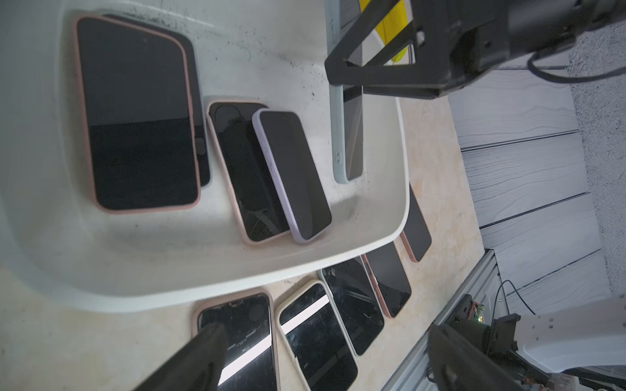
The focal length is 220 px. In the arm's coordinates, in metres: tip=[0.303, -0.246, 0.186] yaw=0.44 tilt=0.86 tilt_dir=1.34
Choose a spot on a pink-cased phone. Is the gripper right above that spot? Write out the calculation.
Pink-cased phone: at (88, 15)
Where the gripper would land: (228, 282)
Error right in the image ≈ -0.121 m
Error up in the image ≈ 0.203 m
Image right, in the arm's axes = (cos(yaw), sin(yaw)) = (cos(0.44), sin(0.44)) = (0.905, 0.426)
Image up, in the arm's axes = (-sin(yaw), cos(yaw)) = (-0.426, 0.905)
Move = error right × image right + error up × image up = -0.121 × (0.905, 0.426) + 0.203 × (-0.426, 0.905) = (-0.196, 0.132) m
Target = tip + move = (0.303, -0.246) + (-0.196, 0.132) = (0.107, -0.114) m
Distance to move = √((-0.196)² + 0.132²) = 0.236 m
Lined up (within 0.02 m)? 0.236 ≥ 0.02, so no
